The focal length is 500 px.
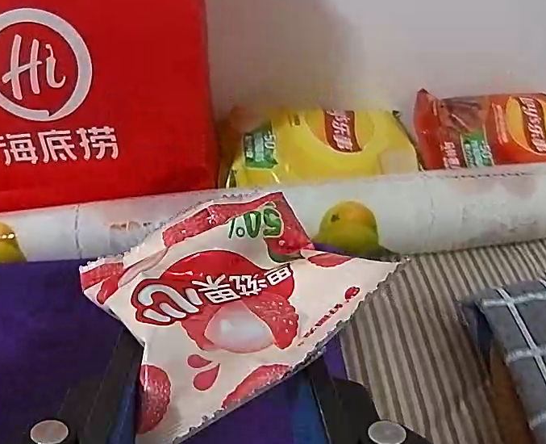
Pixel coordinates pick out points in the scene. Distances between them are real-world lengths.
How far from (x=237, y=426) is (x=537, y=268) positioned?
10.52 inches

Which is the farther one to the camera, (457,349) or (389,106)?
(389,106)

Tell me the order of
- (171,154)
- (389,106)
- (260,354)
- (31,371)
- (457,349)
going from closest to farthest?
(260,354) → (31,371) → (457,349) → (171,154) → (389,106)

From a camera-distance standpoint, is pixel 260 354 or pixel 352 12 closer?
pixel 260 354

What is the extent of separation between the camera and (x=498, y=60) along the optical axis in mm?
447

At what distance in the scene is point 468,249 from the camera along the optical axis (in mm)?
381

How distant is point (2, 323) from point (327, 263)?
0.280 m

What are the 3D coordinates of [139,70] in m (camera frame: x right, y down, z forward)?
(-0.084, -0.097, 0.298)

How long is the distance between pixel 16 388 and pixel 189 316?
0.771ft

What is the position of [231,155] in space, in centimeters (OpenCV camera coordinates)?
(-3.2, -5.2, 38.9)

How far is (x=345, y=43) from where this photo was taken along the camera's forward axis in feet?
1.394

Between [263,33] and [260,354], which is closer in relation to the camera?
[260,354]

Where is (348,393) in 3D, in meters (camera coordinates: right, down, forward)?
(0.015, 0.032, 0.090)

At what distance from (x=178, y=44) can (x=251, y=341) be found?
0.238 meters

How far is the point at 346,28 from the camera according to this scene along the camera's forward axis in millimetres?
416

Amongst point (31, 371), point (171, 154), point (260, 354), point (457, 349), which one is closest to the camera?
point (260, 354)

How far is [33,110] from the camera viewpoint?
307 millimetres

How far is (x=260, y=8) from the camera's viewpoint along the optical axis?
394 millimetres

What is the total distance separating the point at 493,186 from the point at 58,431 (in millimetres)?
346

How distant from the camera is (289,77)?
441 mm

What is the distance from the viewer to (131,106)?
1.032 feet

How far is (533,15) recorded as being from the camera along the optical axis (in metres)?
0.417

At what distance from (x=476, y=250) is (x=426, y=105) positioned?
0.148 m
